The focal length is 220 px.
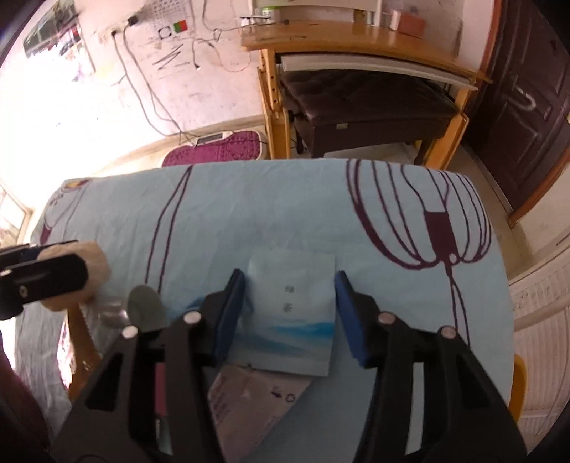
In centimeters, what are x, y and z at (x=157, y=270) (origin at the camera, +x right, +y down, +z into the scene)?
(-9.0, 3.2, 13.0)

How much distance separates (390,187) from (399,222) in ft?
0.101

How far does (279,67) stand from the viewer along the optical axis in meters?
0.594

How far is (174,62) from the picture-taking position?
2.859ft

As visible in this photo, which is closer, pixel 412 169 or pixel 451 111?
pixel 412 169

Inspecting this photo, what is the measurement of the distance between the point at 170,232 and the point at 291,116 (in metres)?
0.850

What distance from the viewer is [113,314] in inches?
3.79

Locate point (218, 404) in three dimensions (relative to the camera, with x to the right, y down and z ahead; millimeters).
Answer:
(-34, 86, 75)

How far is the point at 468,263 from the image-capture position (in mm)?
121

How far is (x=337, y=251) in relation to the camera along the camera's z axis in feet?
0.435

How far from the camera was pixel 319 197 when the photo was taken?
6.00 inches

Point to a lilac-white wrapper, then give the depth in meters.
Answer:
[257,399], 0.079 meters

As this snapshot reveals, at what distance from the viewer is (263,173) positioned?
16.7 centimetres

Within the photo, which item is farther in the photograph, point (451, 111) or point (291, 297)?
point (451, 111)

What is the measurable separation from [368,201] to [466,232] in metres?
0.089

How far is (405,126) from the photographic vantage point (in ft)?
2.679

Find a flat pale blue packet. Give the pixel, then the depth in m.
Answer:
[292,310], 0.109 m

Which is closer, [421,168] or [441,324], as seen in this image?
[441,324]

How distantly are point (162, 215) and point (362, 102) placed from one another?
2.701ft
